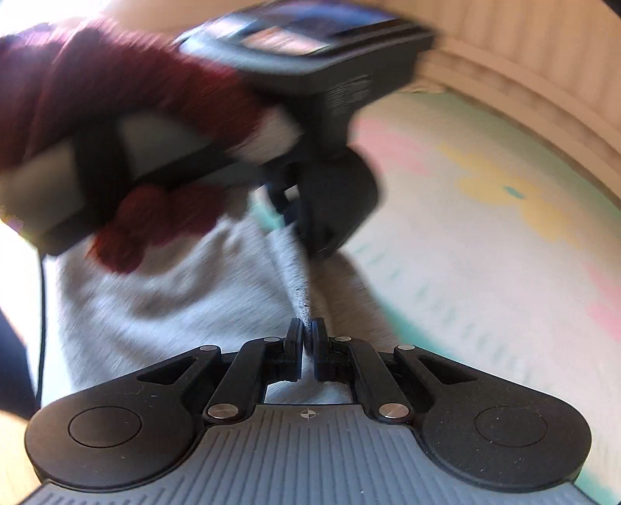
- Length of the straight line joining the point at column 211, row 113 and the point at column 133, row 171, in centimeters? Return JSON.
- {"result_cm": 3.8}
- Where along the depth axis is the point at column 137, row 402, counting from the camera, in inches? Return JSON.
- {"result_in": 2.2}
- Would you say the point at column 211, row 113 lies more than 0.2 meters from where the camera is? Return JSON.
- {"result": false}
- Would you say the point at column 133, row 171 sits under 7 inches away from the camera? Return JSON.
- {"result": true}
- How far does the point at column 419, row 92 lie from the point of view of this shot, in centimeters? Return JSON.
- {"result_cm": 101.6}
